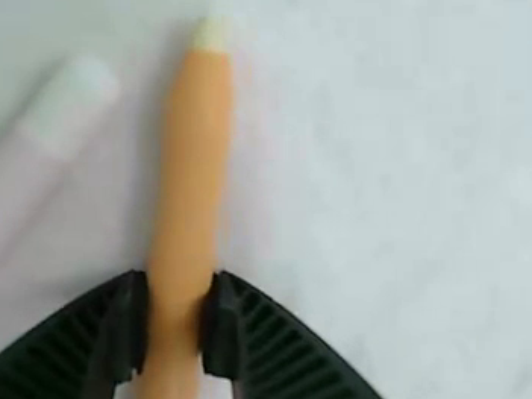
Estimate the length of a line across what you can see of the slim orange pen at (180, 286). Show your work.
Actual span ≈ 1.1 cm
Opposite edges: (149, 284), (208, 289)
Span in the image = √((208 - 149)² + (289 - 284)²) = 59 px
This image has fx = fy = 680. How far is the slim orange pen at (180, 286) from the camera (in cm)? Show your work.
Distance from the camera = focal length × actual span / span in the image = 680 × 1.1 / 59 = 12.7 cm
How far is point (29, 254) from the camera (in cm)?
12.8
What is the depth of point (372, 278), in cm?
12.8
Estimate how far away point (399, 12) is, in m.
0.118
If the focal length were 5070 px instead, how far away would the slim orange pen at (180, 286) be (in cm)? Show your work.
Distance from the camera = focal length × actual span / span in the image = 5070 × 1.1 / 59 = 94.5 cm
